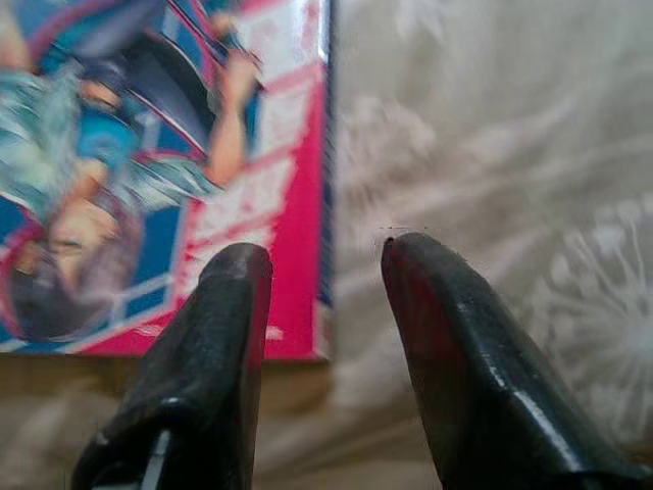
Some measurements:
Query: Going by depth from the camera, is pixel (220, 159) the nearer one relative to pixel (189, 20)?
Options: No | Yes
Result: Yes
Query: Pixel (496, 48) — depth?
Options: 16.1 cm | 28.7 cm
Result: 16.1 cm
Query: So how far away from us is pixel (620, 332) in this picture?
Options: 6.1 cm | 13.2 cm
Result: 13.2 cm
Query: Next: depth of pixel (57, 161) minus depth of pixel (41, 326).
Options: 1.2 cm | 0.3 cm | 0.6 cm | 2.4 cm
Result: 2.4 cm
Query: Need depth of pixel (350, 187) from the camera.
Options: 7.9 cm | 2.1 cm | 15.2 cm | 4.1 cm
Result: 15.2 cm
Query: Distance, pixel (189, 20) to pixel (496, 48)?
Options: 20.7 cm | 13.4 cm
Result: 13.4 cm
Query: Please give distance of pixel (350, 187) from pixel (57, 161).
Options: 12.3 cm | 21.5 cm
Result: 12.3 cm
Query: In three-dimensional space, how far apart are pixel (41, 326) and pixel (220, 159)?
Options: 5.5 cm | 14.1 cm | 8.8 cm | 3.4 cm
Result: 8.8 cm
